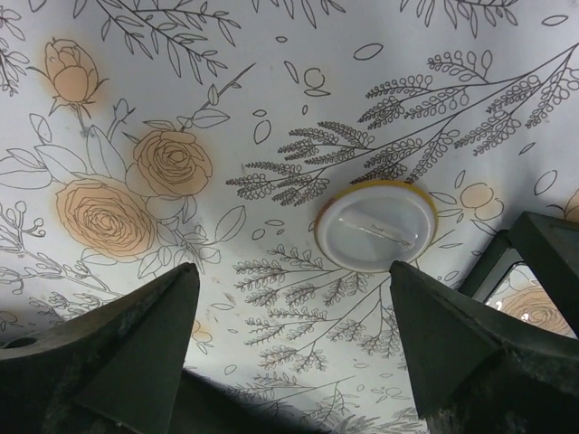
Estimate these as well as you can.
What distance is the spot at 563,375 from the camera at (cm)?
5.2 cm
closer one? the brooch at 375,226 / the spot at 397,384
the brooch at 375,226
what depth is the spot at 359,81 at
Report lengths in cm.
11.2 cm
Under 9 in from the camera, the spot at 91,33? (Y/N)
Y
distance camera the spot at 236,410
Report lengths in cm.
22.2 cm
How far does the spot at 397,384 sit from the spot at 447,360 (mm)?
121 mm
